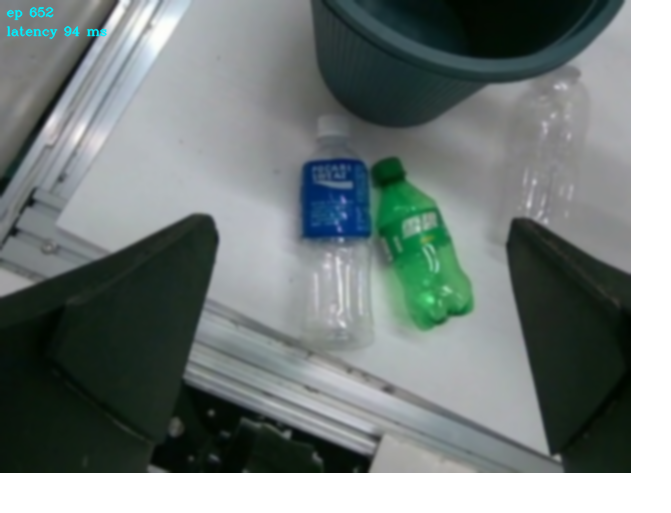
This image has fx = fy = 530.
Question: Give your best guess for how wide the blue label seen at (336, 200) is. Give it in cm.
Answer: A gripper closing on the blue label seen at (336, 200) needs an opening of about 5.9 cm.

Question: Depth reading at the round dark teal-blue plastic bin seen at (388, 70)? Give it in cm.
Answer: The estimated depth of the round dark teal-blue plastic bin seen at (388, 70) from the camera is 36.1 cm.

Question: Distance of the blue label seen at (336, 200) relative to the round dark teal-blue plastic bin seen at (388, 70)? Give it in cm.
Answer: Straight-line distance, the round dark teal-blue plastic bin seen at (388, 70) to the blue label seen at (336, 200): 14.3 cm.

